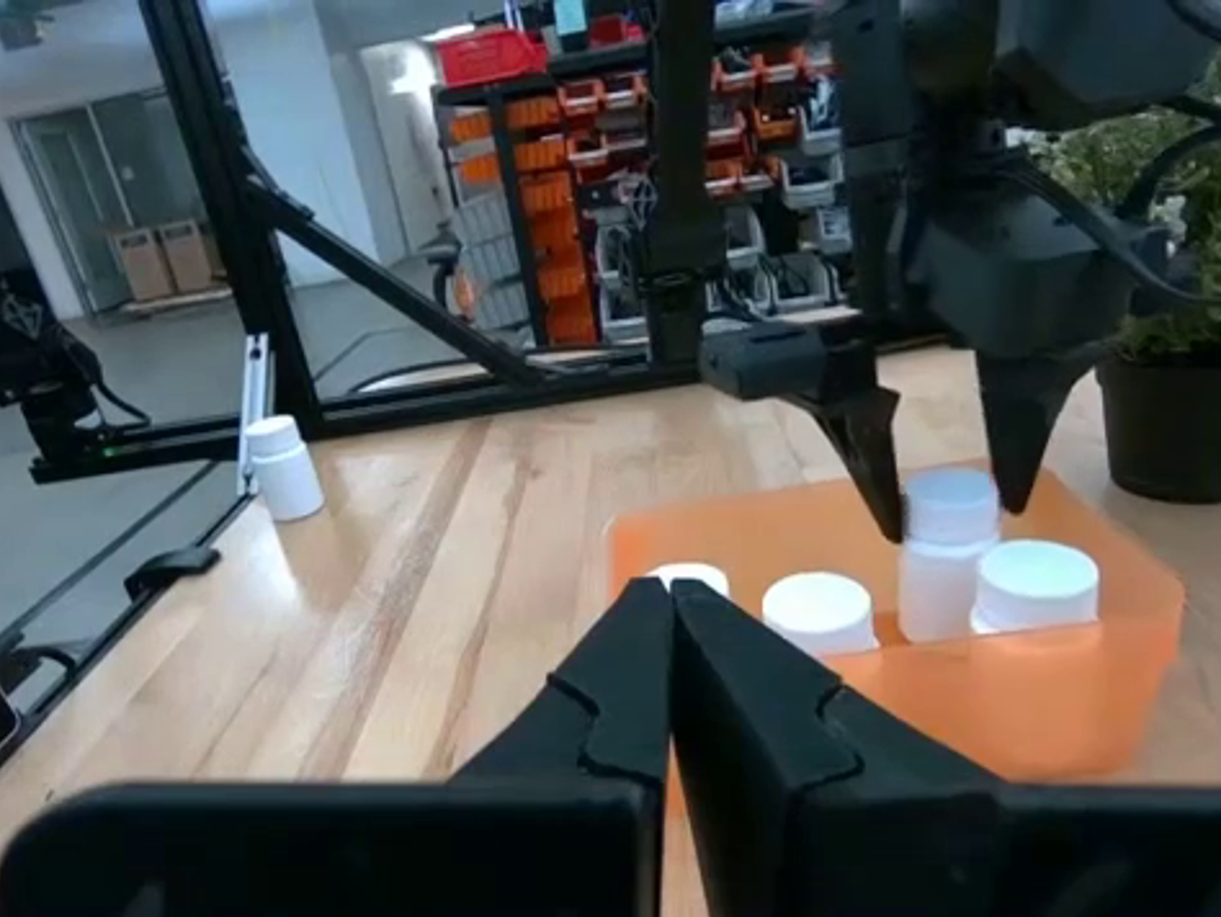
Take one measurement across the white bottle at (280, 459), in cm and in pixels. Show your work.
Actual size: about 7.5 cm
Opposite edges: (266, 418), (299, 516)
Size in the image = sqrt((299 - 266)^2 + (516 - 418)^2) = 103 px
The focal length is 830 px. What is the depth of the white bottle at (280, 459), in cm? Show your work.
Depth = focal length * actual size / size in the image = 830 * 7.5 / 103 = 60.4 cm
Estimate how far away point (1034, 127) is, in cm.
24.3
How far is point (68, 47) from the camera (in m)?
4.00
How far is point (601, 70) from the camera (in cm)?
232.9
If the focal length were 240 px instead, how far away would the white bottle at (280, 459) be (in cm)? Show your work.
Depth = focal length * actual size / size in the image = 240 * 7.5 / 103 = 17.5 cm
